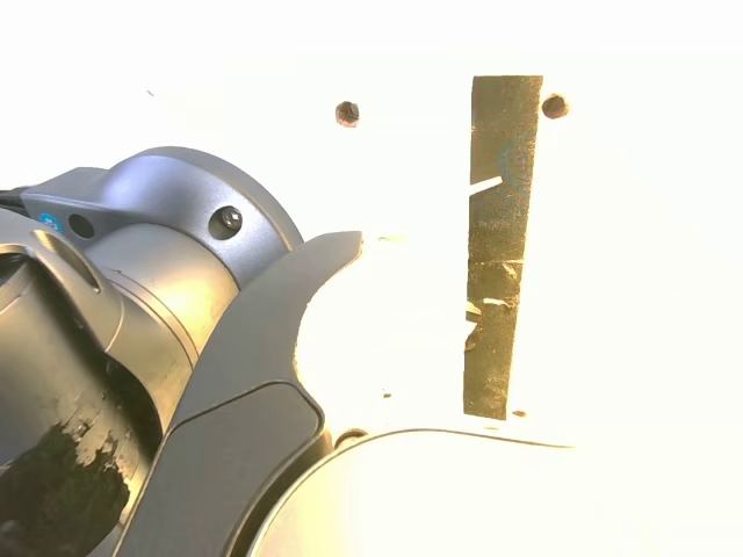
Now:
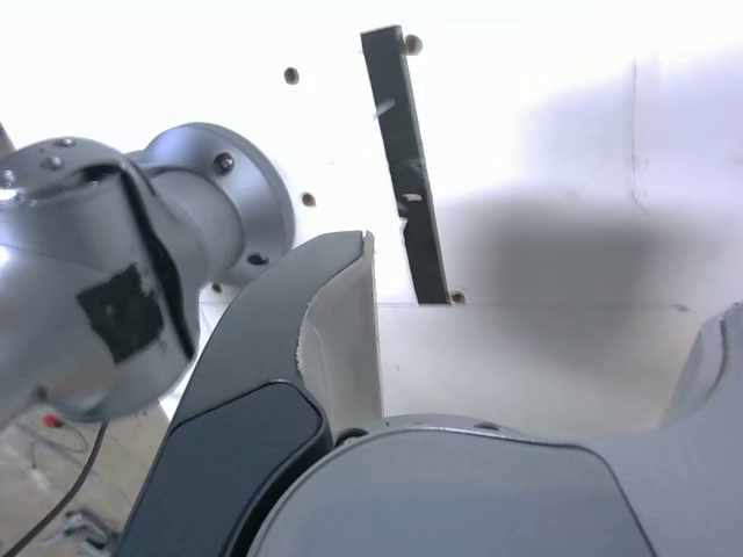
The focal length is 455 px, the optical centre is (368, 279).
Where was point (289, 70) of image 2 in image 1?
[345, 105]
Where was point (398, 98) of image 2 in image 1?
[508, 174]
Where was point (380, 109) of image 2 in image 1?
[475, 187]
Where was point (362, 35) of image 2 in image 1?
[477, 79]
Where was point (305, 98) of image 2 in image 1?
[365, 149]
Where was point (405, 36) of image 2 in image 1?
[545, 95]
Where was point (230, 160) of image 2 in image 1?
[236, 217]
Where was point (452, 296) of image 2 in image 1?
[510, 412]
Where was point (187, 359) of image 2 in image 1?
hidden
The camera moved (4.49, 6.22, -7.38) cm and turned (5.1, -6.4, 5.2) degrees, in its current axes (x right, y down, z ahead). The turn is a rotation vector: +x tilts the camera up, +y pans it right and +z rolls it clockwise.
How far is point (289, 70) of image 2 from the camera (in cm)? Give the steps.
Same point in image 1: (345, 105)
Lens distortion: small
Corrected for the turn = (345, 105) rotated by (-5.1, 6.4, -5.2) degrees = (382, 151)
Parallax in x = 382 - 289 = 93 px
Pixels from centre = 382 - 368 = 14 px
Depth = (focal length × move right - pixels from centre × move ahead) / parallax = (455 × 4.49 - 14 × (-7.38)) / 93 = (2042.95 - (-103.32)) / 93 = 2146.27 / 93 = 23.1 cm
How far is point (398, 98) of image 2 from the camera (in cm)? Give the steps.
Same point in image 1: (508, 174)
Lens distortion: small
Corrected for the turn = (508, 174) rotated by (-5.1, 6.4, -5.2) degrees = (554, 198)
Parallax in x = 554 - 398 = 156 px
Pixels from centre = 554 - 368 = 186 px
Depth = (focal length × move right - pixels from centre × move ahead) / parallax = (455 × 4.49 - 186 × (-7.38)) / 156 = (2042.95 - (-1372.68)) / 156 = 3415.63 / 156 = 21.9 cm
